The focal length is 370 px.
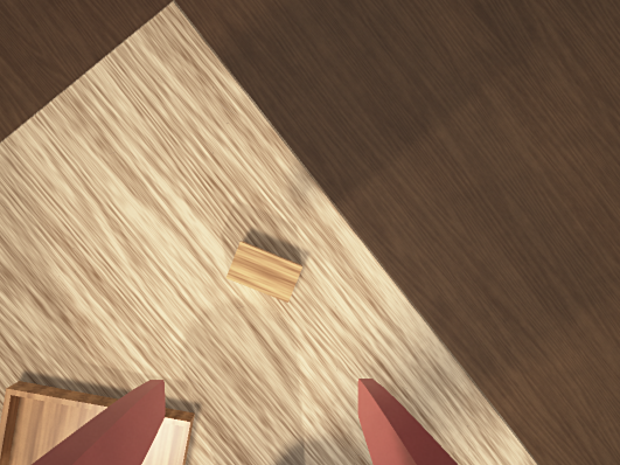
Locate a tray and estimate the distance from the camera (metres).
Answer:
(62, 414), 0.286 metres

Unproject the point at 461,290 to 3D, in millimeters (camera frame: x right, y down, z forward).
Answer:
(482, 186, 1200)

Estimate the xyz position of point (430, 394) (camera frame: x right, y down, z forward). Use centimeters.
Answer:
(10.0, 13.6, 31.1)

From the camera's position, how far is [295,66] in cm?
116.0

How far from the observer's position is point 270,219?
30.1 cm

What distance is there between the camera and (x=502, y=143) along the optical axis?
120.6 cm

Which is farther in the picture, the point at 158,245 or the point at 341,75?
the point at 341,75

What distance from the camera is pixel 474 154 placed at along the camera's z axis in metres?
1.20

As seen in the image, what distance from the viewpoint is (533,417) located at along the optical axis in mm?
1219

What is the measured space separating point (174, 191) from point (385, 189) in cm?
95.6

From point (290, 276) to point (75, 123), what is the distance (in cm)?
21.0

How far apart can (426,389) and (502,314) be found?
1.05 m

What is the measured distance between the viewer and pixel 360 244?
0.31m

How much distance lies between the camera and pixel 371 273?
0.31m

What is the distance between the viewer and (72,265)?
0.950 ft

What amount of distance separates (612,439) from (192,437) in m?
1.52

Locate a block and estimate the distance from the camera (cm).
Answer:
[264,271], 28.5 cm
